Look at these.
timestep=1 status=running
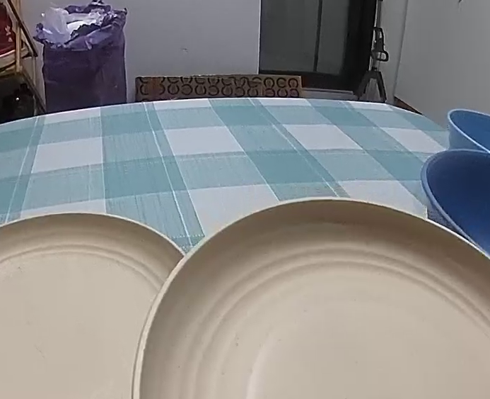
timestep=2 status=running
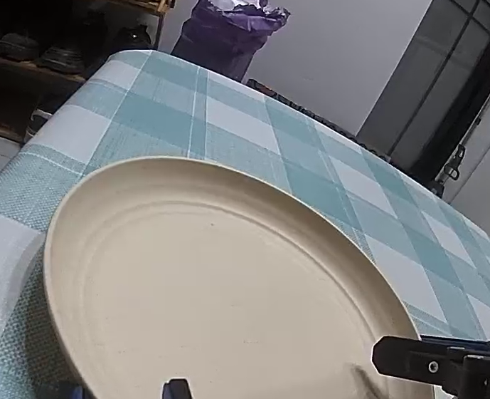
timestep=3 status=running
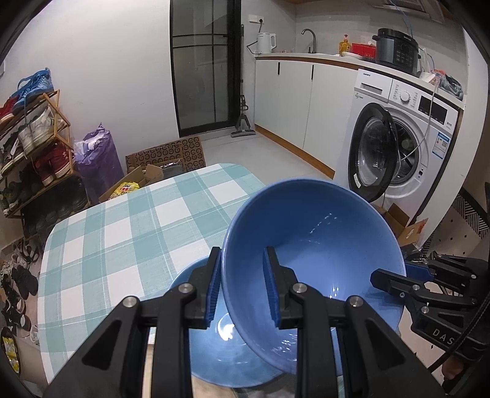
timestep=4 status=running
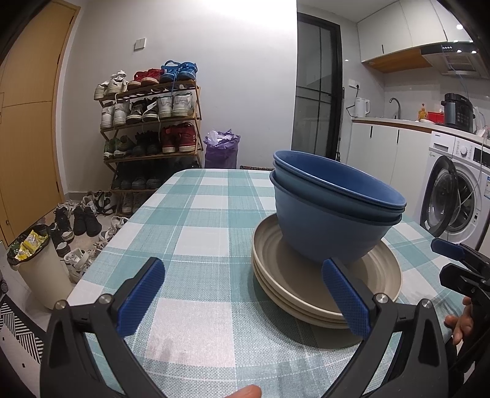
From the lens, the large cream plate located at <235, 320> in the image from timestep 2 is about 19.2 cm away.
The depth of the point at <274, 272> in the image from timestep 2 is 23.4 cm.
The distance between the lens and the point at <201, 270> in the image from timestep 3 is 9.9 cm.
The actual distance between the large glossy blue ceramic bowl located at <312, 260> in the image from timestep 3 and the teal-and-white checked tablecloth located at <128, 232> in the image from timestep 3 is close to 39.1 cm.
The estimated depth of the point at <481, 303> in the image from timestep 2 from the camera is 41.6 cm.
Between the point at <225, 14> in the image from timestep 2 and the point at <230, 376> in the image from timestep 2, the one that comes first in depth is the point at <230, 376> in the image from timestep 2.
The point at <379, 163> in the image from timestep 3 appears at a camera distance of 81.0 cm.
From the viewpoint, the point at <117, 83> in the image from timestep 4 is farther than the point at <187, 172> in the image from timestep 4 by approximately 16.8 cm.
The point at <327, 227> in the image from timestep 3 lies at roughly 18.9 cm from the camera.
